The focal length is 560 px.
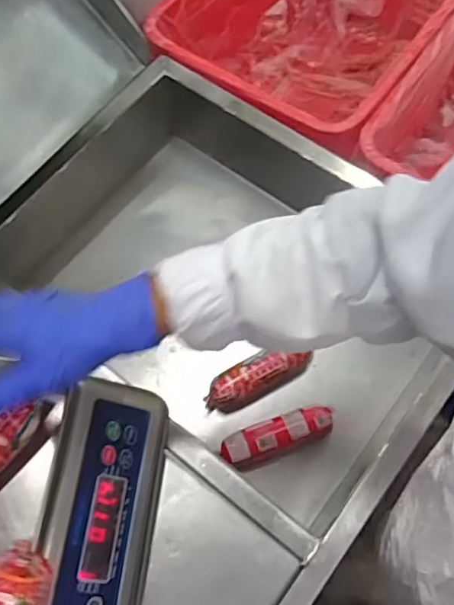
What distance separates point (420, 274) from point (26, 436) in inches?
12.28

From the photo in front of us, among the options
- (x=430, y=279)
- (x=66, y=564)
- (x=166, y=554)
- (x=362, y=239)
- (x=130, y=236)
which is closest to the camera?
(x=430, y=279)

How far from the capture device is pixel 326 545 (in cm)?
55.3

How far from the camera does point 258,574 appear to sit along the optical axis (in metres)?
0.545

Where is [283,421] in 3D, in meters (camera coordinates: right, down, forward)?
(0.066, 0.142, 0.682)

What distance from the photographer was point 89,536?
1.598 ft

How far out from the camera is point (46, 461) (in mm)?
463

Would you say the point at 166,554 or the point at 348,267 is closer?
the point at 348,267

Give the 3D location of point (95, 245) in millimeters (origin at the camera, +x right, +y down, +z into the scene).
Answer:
(-183, -80, 766)

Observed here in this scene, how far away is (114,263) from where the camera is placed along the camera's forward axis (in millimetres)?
757

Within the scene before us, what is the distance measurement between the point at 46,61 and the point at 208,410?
0.459 meters

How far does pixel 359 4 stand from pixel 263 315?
2.992ft

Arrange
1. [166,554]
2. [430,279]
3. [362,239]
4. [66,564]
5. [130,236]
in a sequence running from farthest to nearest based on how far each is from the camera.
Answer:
[130,236] > [166,554] > [66,564] > [362,239] > [430,279]

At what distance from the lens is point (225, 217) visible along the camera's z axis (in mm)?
810

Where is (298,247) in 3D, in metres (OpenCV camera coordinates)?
(0.046, -0.037, 0.369)

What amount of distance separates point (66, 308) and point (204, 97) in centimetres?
46.3

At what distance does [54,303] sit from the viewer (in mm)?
399

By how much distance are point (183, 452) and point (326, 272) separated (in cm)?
29.3

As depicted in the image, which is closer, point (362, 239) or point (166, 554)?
point (362, 239)

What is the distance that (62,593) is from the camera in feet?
1.506

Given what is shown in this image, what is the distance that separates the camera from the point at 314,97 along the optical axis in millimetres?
1020

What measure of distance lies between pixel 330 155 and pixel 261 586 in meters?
0.494
